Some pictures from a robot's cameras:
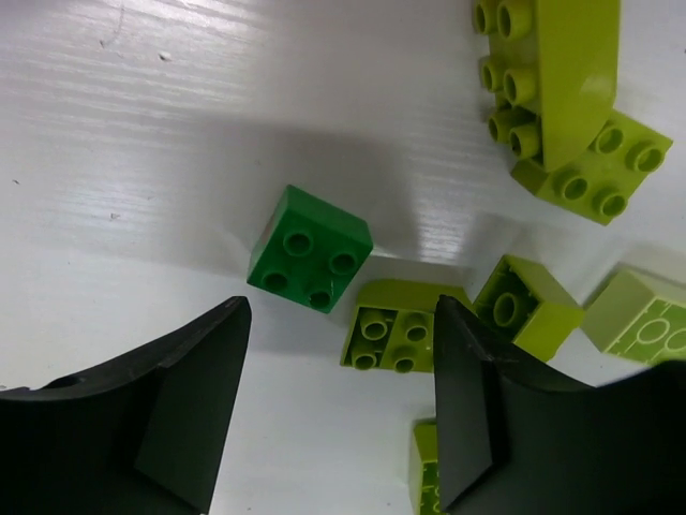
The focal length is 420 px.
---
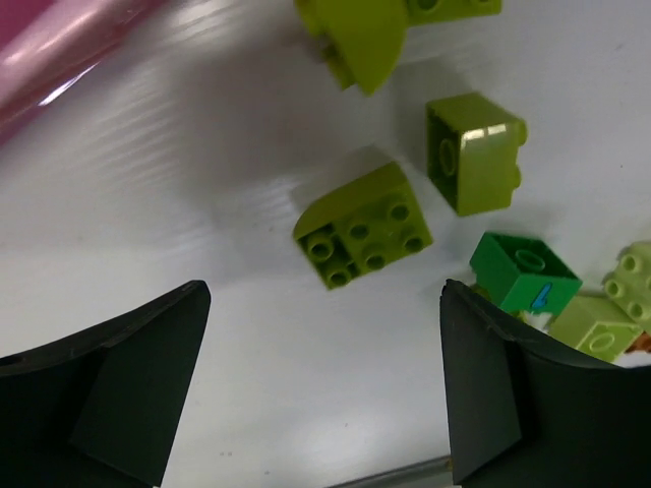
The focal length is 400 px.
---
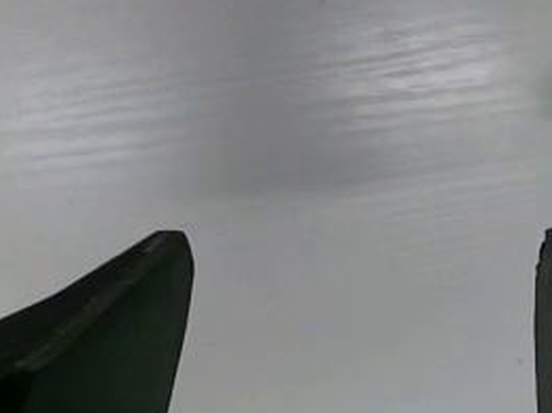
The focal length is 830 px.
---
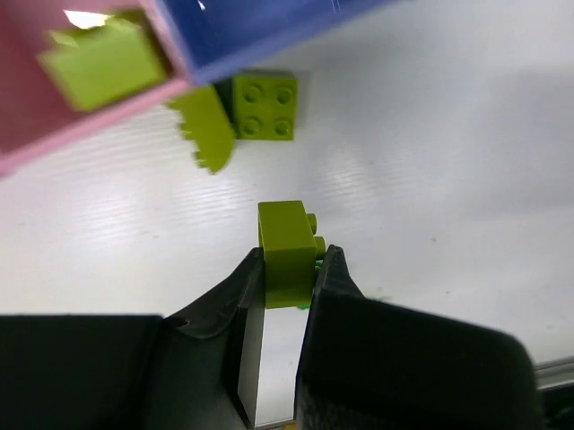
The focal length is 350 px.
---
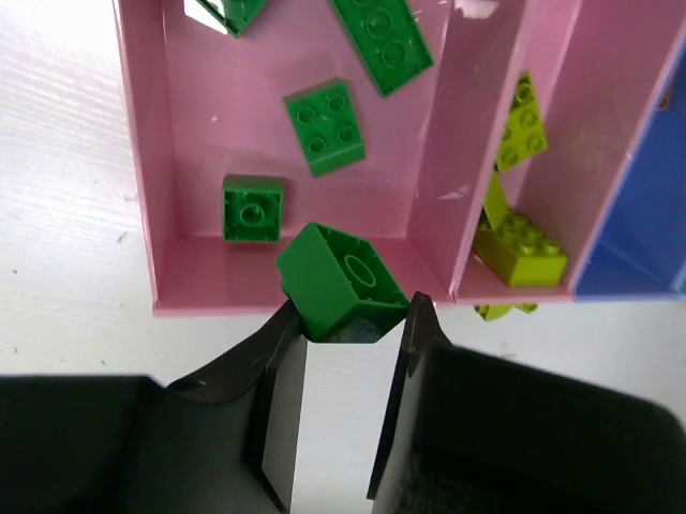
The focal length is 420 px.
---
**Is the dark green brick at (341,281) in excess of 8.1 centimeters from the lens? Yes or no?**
Yes

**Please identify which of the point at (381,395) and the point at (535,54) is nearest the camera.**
The point at (535,54)

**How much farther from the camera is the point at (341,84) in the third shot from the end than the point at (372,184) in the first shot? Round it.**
8 centimeters

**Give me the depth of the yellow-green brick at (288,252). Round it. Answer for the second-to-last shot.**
Around 12 centimeters

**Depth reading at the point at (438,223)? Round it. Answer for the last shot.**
Around 23 centimeters

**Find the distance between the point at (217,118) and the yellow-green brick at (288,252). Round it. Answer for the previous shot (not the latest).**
Around 8 centimeters

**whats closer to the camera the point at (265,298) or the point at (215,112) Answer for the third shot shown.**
The point at (215,112)

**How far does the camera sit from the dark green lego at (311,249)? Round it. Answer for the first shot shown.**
Around 13 centimeters

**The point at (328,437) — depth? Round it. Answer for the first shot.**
Around 22 centimeters

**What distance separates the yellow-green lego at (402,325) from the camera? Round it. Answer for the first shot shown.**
Around 16 centimeters

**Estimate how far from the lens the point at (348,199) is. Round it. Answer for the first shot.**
Around 15 centimeters

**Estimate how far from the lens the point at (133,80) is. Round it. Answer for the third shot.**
Around 22 centimeters

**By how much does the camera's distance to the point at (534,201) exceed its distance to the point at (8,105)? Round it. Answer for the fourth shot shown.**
Around 13 centimeters

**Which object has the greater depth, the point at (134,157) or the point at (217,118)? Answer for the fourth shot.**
The point at (134,157)

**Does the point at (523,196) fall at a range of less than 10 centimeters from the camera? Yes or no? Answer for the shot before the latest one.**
No

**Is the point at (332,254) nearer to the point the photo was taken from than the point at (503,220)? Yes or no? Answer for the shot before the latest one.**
Yes

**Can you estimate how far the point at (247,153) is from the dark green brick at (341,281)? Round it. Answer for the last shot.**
Around 14 centimeters

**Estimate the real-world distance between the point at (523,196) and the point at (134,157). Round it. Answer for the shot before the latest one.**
Around 27 centimeters

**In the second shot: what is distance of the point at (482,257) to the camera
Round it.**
Around 18 centimeters

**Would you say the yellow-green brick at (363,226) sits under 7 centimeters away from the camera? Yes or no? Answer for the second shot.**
No

